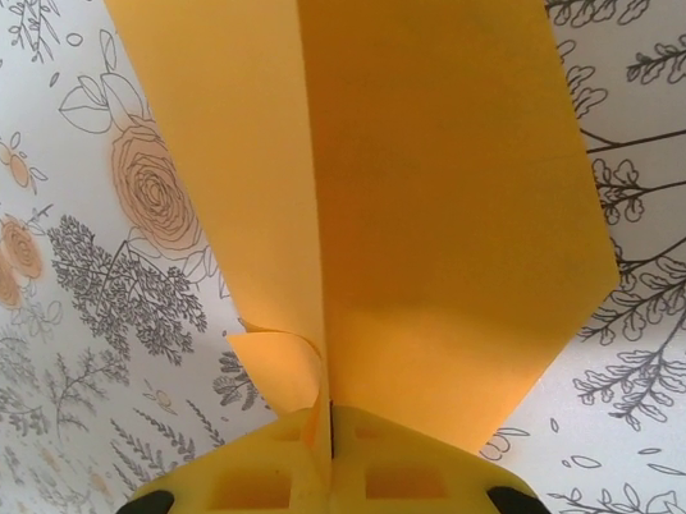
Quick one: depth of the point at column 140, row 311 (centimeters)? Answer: About 17.6 centimeters.
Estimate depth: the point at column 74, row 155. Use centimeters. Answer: About 15.7 centimeters.
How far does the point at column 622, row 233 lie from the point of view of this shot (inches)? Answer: About 3.3 inches.
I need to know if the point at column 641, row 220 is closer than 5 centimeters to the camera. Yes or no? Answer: No.
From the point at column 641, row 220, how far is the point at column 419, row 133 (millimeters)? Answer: About 39 millimeters.
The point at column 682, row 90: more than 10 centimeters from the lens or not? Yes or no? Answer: No.
